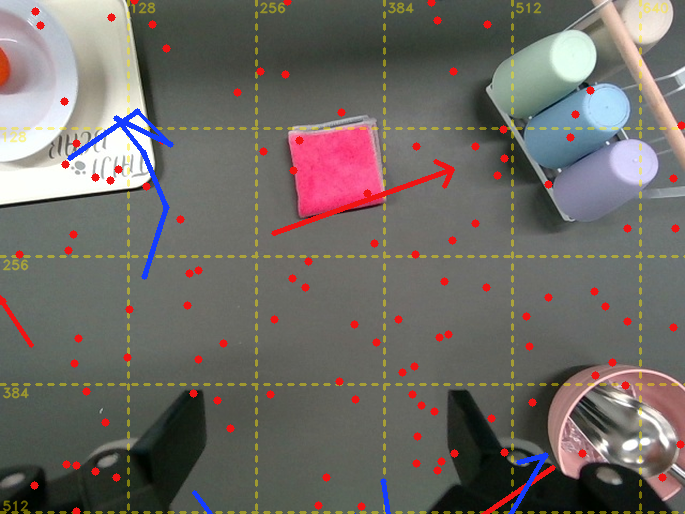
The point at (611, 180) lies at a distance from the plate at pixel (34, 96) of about 73 centimetres.
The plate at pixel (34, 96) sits 56 centimetres from the camera.
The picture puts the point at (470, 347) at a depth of 61 centimetres.
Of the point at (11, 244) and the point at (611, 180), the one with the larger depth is the point at (11, 244).
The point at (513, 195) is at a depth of 59 centimetres.
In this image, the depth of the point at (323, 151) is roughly 56 centimetres.
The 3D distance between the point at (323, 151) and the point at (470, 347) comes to 35 centimetres.
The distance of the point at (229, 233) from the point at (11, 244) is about 31 centimetres.
